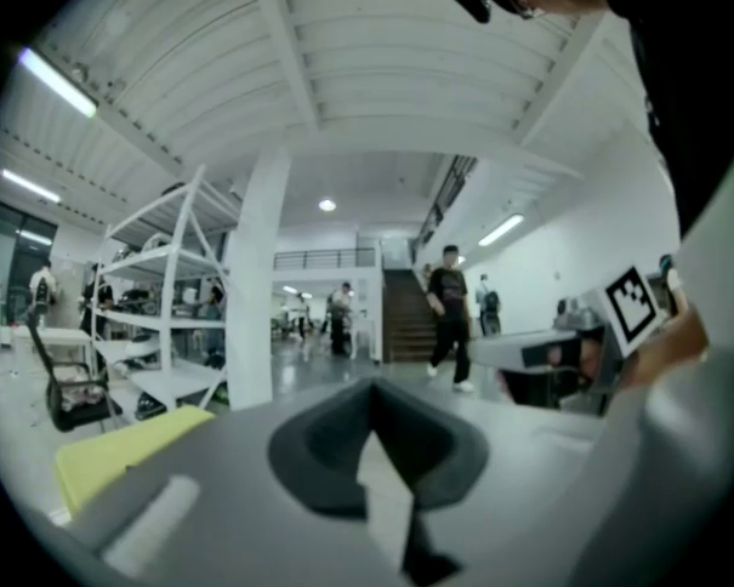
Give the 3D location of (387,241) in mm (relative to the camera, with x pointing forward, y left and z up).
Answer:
(7323, -849, 2132)

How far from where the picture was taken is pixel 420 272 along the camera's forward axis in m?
5.996

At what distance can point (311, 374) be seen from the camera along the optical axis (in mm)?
2399

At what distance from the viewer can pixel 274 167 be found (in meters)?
1.305

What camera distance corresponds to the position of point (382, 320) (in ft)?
9.703

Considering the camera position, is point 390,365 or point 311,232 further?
point 311,232

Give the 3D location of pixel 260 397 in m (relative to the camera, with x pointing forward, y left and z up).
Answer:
(1.125, 0.776, -0.759)

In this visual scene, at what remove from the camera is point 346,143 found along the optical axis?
4.465ft

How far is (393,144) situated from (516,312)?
375.4 centimetres

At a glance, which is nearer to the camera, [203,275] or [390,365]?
[203,275]

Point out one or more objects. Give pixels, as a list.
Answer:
- yellow-green cloth (119,452)

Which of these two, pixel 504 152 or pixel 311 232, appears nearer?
pixel 504 152

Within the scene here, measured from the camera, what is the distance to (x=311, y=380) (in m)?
2.183

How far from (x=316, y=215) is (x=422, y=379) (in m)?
7.173

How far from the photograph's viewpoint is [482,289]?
12.866 feet

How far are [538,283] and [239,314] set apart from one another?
410.9 cm

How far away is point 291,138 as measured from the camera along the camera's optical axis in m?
1.355

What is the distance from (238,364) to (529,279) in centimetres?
426.1
